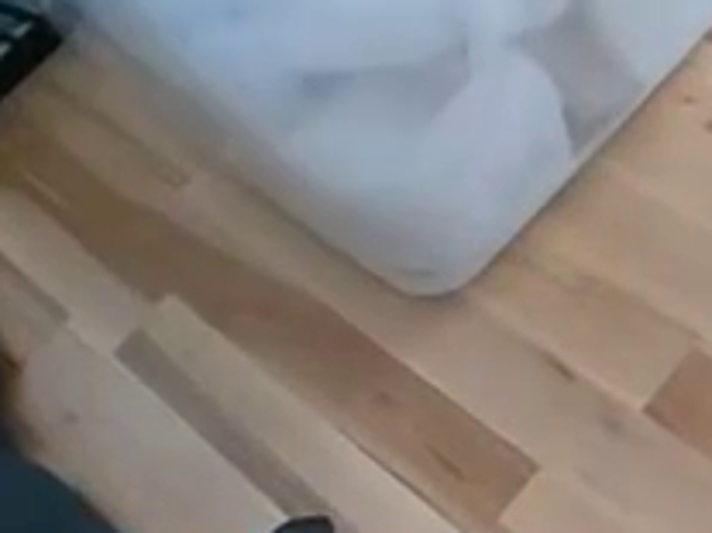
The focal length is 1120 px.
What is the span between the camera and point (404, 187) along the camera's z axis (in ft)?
1.563

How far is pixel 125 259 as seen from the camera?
64.0 cm

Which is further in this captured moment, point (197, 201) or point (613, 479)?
point (197, 201)

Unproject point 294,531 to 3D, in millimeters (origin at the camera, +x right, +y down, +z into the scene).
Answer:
(-5, 24, 100)

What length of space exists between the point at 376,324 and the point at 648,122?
16.8 centimetres

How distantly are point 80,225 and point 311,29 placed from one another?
29.4cm

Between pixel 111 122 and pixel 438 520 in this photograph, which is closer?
pixel 438 520

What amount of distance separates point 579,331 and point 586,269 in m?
0.033

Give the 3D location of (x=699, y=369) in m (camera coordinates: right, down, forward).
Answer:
(0.149, 0.044, 0.468)

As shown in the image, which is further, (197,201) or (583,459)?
(197,201)

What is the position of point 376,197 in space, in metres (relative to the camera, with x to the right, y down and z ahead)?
(0.010, -0.028, 0.477)

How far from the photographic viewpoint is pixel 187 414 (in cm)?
56.5

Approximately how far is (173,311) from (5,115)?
229mm

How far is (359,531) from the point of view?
492 millimetres

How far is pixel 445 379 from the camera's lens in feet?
1.695

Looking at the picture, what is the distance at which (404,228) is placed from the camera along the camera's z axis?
493 mm

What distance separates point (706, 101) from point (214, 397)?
11.17 inches

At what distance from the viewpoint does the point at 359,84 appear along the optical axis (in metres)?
0.443

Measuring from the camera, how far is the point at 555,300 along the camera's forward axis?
1.692 ft

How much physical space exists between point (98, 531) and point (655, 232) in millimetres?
297

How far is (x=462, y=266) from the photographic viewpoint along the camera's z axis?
522 mm
